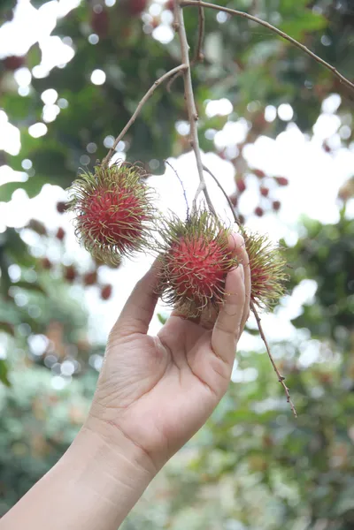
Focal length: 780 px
**Question:** I need the actual distance from the rambutan fruit seen at (195, 262) to the cluster of rambutan seen at (172, 238), not the on-screen one. [inches]
**Answer:** 0.9 inches

**Question:** How far is the spot at (178, 332) away from the spot at (204, 258)?
a) 10.5 inches
b) 6.2 inches
c) 3.7 inches
d) 17.5 inches
**Answer:** c

**Question:** Relative to the camera, is the spot at (204, 258) farther off than the spot at (178, 332)?
a) No
b) Yes
**Answer:** a

**Question:** Give me the depth of the cluster of rambutan seen at (172, 238).
a) 10.5 inches
b) 18.7 inches
c) 5.9 inches
**Answer:** b

**Question:** Quick one: depth of the rambutan fruit seen at (195, 262)?
a) 18.2 inches
b) 114.7 inches
c) 62.1 inches
d) 33.7 inches
**Answer:** a

**Question:** Let me know the depth of the spot at (89, 182).
a) 38.5 inches
b) 19.5 inches
**Answer:** b

**Question:** Along the viewing direction, how far away is the spot at (135, 411)?
a) 19.4 inches
b) 11.3 inches
c) 6.5 inches
**Answer:** a

